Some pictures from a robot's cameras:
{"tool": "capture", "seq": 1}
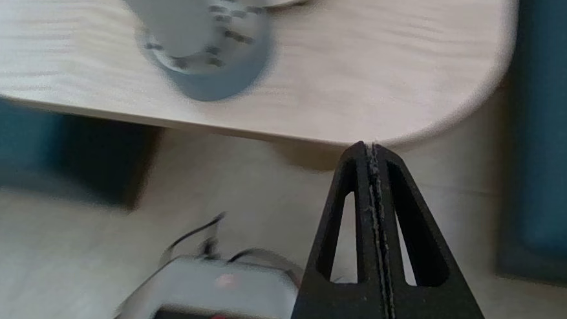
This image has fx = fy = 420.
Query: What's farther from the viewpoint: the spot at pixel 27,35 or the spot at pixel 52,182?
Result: spot at pixel 52,182
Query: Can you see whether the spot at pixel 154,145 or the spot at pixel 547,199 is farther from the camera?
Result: spot at pixel 154,145
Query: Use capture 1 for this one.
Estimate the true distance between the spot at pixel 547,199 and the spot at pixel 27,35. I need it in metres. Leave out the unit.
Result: 0.729
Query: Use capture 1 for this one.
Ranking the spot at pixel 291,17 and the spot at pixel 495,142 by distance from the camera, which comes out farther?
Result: spot at pixel 495,142
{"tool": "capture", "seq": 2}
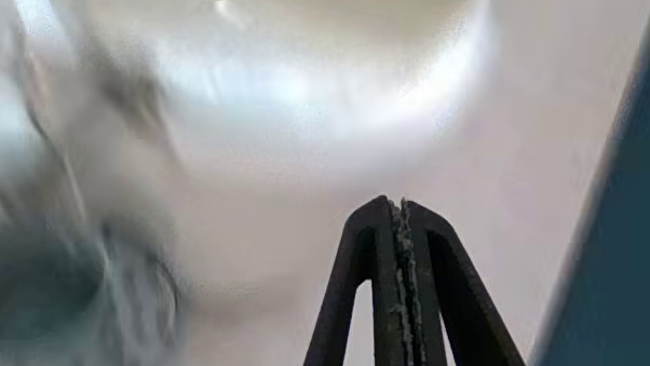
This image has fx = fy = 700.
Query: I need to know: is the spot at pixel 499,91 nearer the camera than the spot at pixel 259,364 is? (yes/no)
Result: No.
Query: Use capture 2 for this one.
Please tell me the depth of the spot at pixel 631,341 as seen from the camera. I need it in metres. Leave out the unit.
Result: 0.825
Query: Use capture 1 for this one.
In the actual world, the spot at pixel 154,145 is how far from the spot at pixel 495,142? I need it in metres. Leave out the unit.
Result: 0.982
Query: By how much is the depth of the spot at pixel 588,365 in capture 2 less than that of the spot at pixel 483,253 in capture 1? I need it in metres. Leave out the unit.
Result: 0.219
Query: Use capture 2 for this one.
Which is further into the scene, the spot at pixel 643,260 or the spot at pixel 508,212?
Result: spot at pixel 643,260
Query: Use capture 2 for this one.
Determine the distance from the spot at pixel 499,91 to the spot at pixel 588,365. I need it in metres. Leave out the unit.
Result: 0.398
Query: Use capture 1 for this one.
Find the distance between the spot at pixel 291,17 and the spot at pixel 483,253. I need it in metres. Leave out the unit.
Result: 0.857
